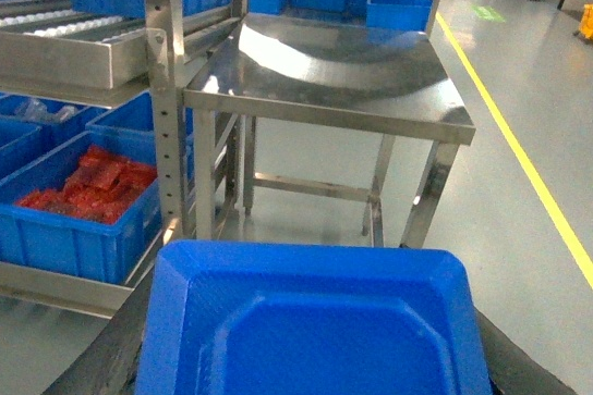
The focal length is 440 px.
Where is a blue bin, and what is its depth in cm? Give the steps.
Location: (259, 326)
Edge pixels: (146, 326), (476, 326)
Size in the image = 476 - 146 = 330 px
True size ≈ 5.0 cm
Depth = focal length * true size / size in the image = 440 * 5.0 / 330 = 6.7 cm
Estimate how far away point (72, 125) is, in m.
1.474
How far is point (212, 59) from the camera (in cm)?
100.8
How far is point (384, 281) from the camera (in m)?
0.067
